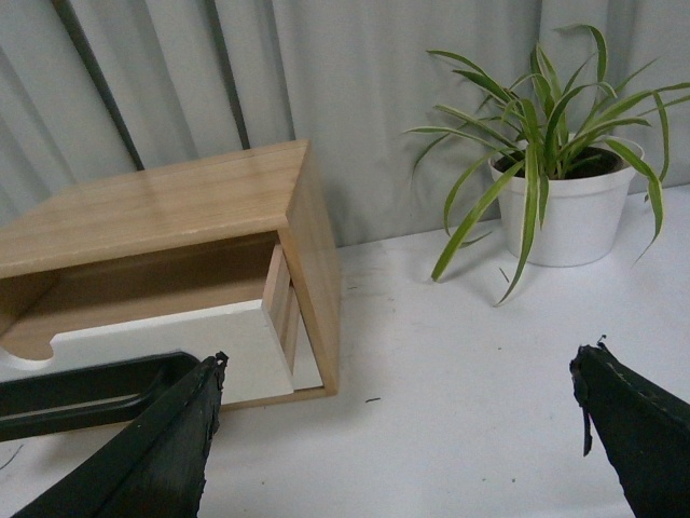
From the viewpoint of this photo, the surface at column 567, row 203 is 49.2 cm away.
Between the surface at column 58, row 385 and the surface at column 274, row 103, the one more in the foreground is the surface at column 58, row 385.
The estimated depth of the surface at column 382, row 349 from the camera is 49.1 cm.
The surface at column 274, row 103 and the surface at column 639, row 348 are 50.9 cm apart.
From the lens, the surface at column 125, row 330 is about 26.6 cm away.
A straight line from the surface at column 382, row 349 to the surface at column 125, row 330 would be 29.2 cm long.
